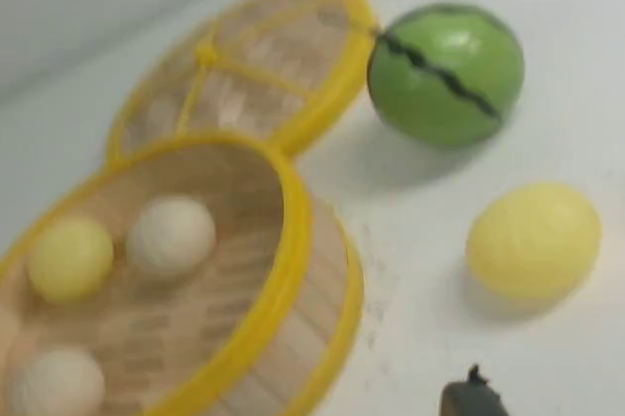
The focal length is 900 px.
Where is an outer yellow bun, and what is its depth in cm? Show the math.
Location: (531, 251)
Edges: (533, 184), (533, 300)
Apparent span = 300 - 184 = 116 px
True span ~ 4.6 cm
Depth = focal length * true span / apparent span = 900 * 4.6 / 116 = 35.7 cm
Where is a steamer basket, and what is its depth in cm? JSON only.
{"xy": [285, 300], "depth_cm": 37.3}
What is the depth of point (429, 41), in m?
0.404
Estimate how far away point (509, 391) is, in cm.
35.0
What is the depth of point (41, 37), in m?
0.825
